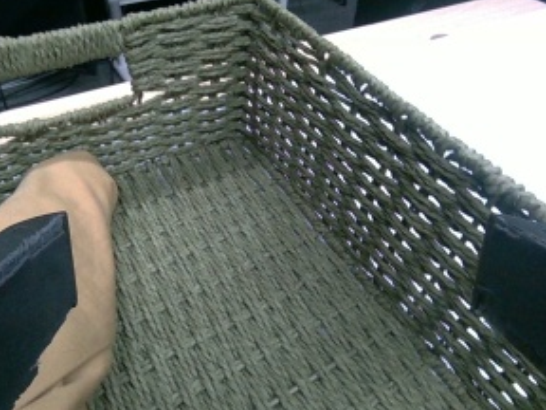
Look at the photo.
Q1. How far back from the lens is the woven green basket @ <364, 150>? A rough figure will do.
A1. approx. 22 centimetres

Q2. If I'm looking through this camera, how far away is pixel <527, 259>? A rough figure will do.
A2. approx. 8 centimetres

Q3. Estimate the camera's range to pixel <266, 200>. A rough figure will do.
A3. approx. 29 centimetres

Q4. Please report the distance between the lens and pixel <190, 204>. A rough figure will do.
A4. approx. 28 centimetres

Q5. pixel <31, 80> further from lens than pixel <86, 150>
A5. yes

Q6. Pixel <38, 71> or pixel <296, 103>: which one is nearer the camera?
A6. pixel <38, 71>

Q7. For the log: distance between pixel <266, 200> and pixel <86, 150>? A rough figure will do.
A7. approx. 13 centimetres

